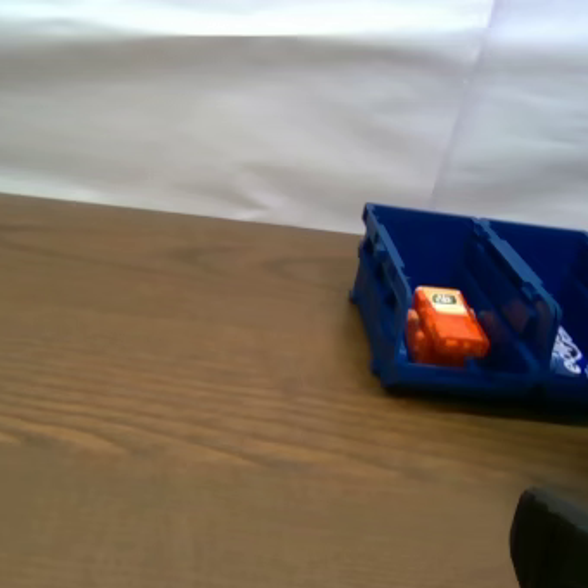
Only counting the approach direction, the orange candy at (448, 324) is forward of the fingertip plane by 28.7 cm.
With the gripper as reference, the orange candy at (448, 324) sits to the right.
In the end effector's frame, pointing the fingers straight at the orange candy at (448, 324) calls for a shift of 13.5 cm to the right and 10.9 cm down.
